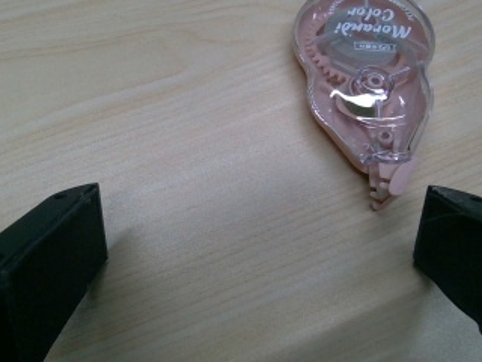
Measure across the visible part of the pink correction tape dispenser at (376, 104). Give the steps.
Actual span ~ 4.2 cm
Opposite edges: (309, 104), (430, 104)
Span in pixels = 430 - 309 = 121 px
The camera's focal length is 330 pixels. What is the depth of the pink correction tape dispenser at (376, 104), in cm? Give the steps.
Depth = focal length * actual span / span in pixels = 330 * 4.2 / 121 = 11.5 cm
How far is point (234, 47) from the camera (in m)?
0.139
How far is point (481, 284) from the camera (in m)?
0.070
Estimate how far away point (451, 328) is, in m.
0.091
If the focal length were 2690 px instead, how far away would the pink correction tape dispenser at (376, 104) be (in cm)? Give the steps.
Depth = focal length * actual span / span in pixels = 2690 * 4.2 / 121 = 93.4 cm
